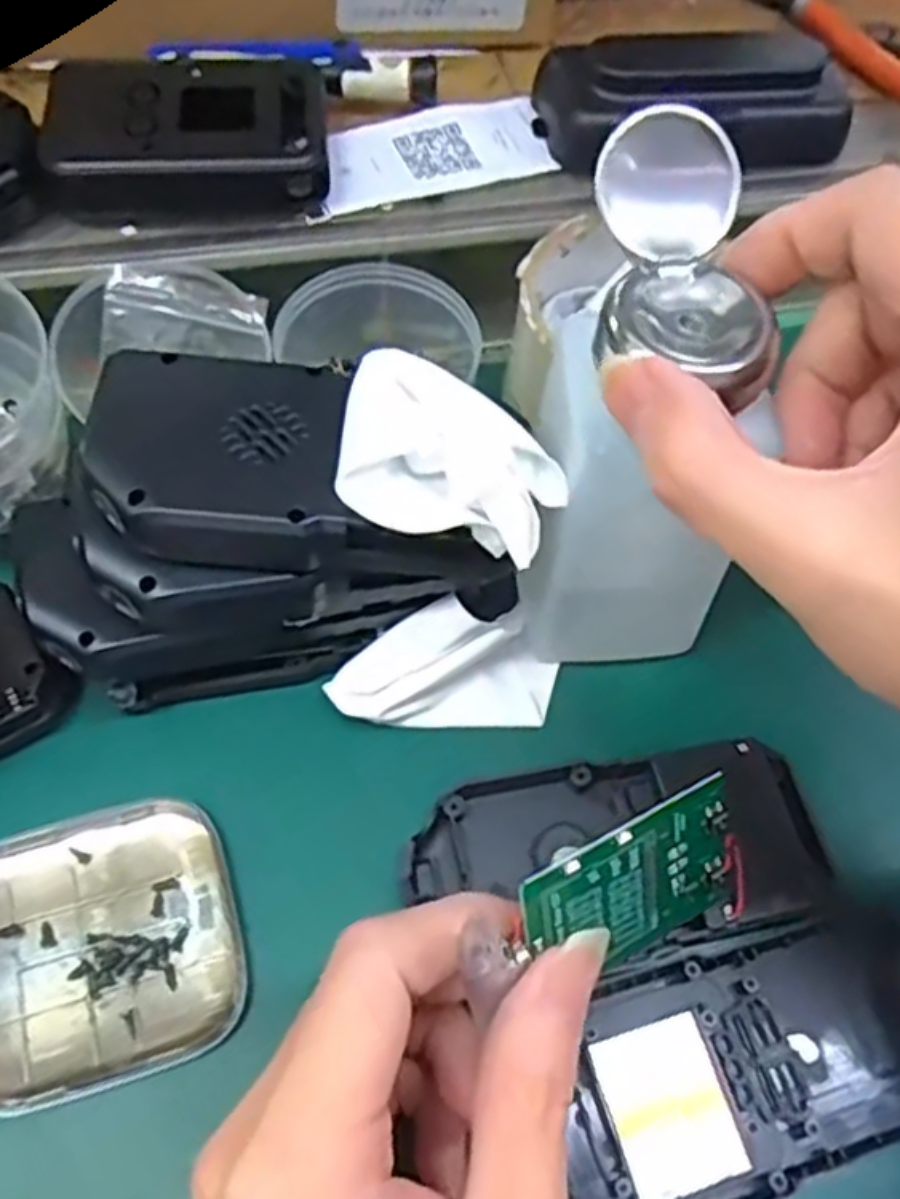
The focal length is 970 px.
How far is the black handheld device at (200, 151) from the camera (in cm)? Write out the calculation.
Endpoints: (36, 148), (328, 149)
True size ~ 9.5 cm
Size in the image = sqrt((328 - 36)**2 + (149 - 148)**2) = 292 px
Distance from the camera = focal length * true size / size in the image = 970 * 9.5 / 292 = 31.6 cm
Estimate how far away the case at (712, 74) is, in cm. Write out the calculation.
Endpoints: (534, 108), (851, 98)
True size ~ 11.0 cm
Size in the image = sqrt((851 - 534)**2 + (108 - 98)**2) = 317 px
Distance from the camera = focal length * true size / size in the image = 970 * 11.0 / 317 = 33.7 cm
